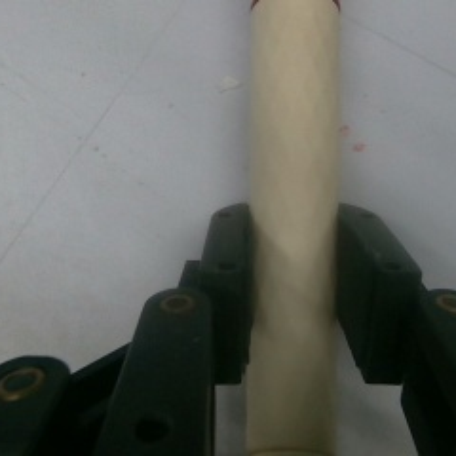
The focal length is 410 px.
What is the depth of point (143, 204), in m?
0.11
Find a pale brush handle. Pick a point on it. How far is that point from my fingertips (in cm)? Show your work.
Where the fingertips would meet: at (290, 251), depth: about 11.2 cm
Pale brush handle: at (293, 190), depth: about 8.6 cm
Ahead = object depth - fingertip depth = 8.6 - 11.2 = -2.6 cm
Right of the fingertips: about -0.1 cm
Down from the fingertips: about -1.4 cm
Straight-line distance = sqrt(ahead^2 + right^2 + down^2) = sqrt((-2.6)^2 + (-0.1)^2 + (-1.4)^2) = 3.0 cm
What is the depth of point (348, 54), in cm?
12.1
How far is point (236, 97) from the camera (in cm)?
11.8
